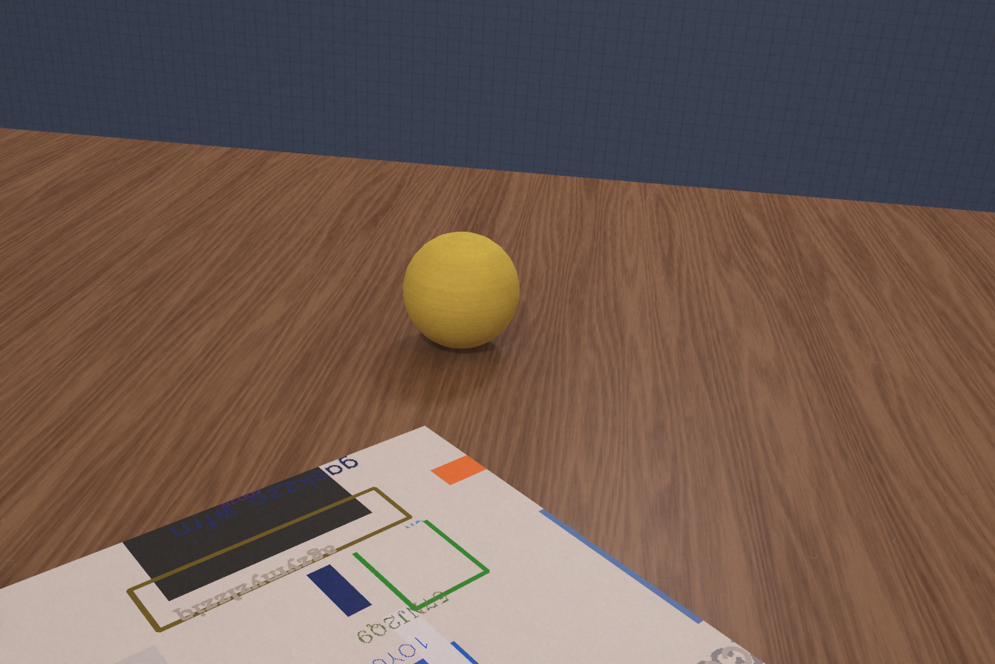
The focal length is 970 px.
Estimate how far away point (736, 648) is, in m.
0.202
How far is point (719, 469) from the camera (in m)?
0.295
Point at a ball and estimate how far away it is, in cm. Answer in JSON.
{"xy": [461, 290], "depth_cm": 33.3}
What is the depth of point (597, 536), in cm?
26.2
